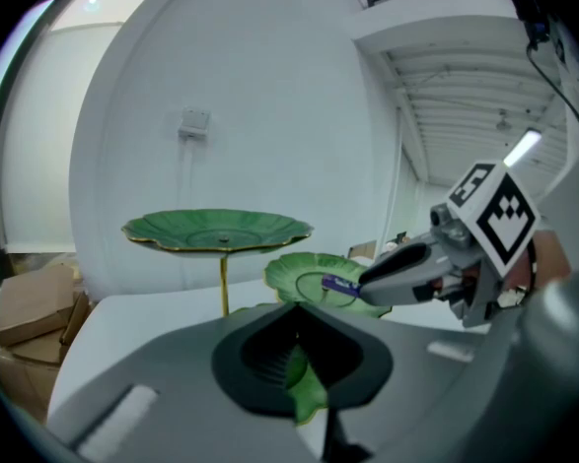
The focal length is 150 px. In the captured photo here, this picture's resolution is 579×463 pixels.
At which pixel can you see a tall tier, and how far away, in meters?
(219, 228), 0.187 meters

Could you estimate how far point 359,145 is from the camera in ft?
2.940

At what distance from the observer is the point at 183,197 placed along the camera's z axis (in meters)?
0.398

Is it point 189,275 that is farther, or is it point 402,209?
point 402,209

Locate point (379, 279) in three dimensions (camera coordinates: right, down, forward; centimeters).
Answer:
(9.7, 5.2, 14.2)

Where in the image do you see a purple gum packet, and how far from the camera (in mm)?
[338, 287], 170 mm

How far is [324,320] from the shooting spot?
0.074 metres

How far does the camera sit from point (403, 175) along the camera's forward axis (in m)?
2.470

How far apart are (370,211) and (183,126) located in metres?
1.372

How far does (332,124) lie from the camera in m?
0.696

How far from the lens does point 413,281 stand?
0.350 ft

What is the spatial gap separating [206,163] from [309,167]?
0.445 meters

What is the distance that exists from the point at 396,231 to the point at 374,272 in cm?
350.9

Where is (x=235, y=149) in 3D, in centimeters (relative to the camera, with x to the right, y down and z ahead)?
(-18.5, -28.0, 45.4)

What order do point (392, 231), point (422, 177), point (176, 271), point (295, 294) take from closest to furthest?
point (295, 294), point (176, 271), point (392, 231), point (422, 177)

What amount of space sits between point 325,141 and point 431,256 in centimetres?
76.4

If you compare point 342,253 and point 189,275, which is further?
point 342,253

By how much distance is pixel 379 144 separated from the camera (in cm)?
109.8

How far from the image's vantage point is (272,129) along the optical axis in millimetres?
511
